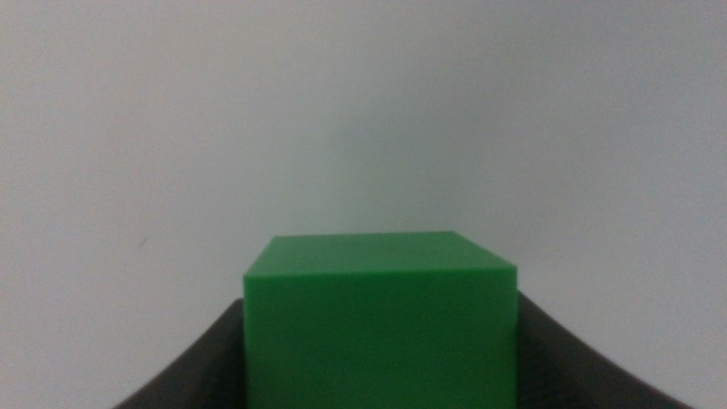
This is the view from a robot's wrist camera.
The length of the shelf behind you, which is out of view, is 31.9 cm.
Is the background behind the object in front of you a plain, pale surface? Yes, the background is a plain, pale grey surface.
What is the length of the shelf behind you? 31.9 cm
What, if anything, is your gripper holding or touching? My gripper appears to be holding a green block.
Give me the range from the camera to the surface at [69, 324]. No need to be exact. 17 cm
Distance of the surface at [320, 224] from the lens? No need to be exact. 17 cm
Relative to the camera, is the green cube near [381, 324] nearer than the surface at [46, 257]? yes
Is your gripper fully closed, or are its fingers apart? Its fingers are apart, with a block between them.
